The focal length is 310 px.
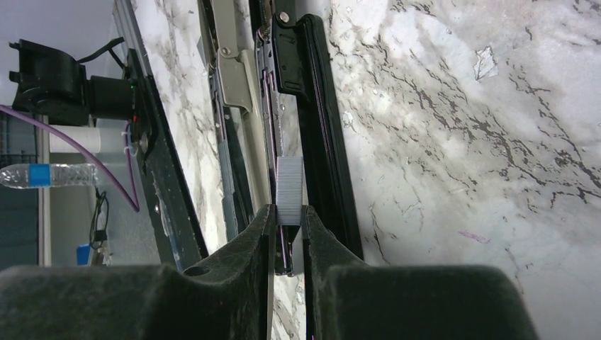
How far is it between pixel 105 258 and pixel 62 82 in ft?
1.862

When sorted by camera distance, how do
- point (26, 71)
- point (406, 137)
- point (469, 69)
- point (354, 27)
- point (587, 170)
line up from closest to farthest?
1. point (587, 170)
2. point (469, 69)
3. point (406, 137)
4. point (354, 27)
5. point (26, 71)

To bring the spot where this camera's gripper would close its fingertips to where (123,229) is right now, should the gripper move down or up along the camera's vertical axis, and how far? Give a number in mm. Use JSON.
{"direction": "down", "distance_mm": 99}

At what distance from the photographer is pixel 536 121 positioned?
0.102 m

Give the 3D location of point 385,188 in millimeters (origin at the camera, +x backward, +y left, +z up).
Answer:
(-149, -40, -8)

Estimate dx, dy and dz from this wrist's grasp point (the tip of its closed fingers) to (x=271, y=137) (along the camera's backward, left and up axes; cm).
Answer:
(-2.2, 1.2, 3.8)

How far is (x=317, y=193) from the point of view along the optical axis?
0.561 feet

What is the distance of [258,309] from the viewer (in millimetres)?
78

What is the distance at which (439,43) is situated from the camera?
0.126 metres

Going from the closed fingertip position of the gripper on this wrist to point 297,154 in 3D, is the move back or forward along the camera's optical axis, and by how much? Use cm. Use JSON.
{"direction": "forward", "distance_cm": 2.1}

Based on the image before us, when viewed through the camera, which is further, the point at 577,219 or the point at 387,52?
the point at 387,52

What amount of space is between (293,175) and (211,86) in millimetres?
123

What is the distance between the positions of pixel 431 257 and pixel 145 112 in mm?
438

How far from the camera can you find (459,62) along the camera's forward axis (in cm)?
12.0

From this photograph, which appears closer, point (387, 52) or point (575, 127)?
point (575, 127)

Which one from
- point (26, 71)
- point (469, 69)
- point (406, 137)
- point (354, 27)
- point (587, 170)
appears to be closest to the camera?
point (587, 170)

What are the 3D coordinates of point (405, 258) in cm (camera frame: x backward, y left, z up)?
(-14.2, -4.8, -4.0)

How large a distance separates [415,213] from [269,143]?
8.5 centimetres

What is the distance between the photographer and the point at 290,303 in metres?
0.209

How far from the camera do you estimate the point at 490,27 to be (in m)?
0.112

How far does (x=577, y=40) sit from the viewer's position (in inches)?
3.71

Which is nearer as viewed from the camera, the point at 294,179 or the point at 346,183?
the point at 294,179

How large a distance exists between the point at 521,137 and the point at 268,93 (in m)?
0.120

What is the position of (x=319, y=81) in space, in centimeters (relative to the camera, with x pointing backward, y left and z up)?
(-17.1, -1.0, 5.0)

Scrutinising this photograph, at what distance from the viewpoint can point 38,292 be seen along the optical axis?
32mm

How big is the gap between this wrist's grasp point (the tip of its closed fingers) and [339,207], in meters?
0.029

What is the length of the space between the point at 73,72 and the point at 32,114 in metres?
0.099
